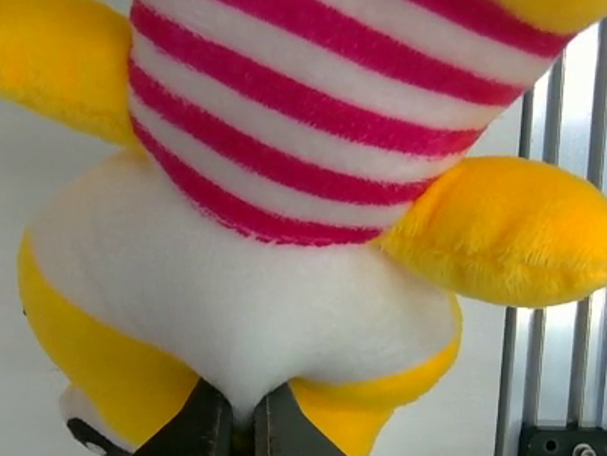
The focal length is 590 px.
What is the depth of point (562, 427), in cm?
37.2
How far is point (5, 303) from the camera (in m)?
0.35
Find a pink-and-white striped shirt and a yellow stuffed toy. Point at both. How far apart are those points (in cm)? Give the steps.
Pink-and-white striped shirt: pixel (312, 76), depth ≈ 9.4 cm
Yellow stuffed toy: pixel (288, 223), depth ≈ 11.2 cm
Offset across the image ≈ 2.1 cm
Depth offset = 11.2 − 9.4 = 1.8 cm
Straight-line distance = √(offset across the image² + depth offset²) = √(2.1² + 1.8²) = 2.8 cm
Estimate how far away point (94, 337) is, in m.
0.14
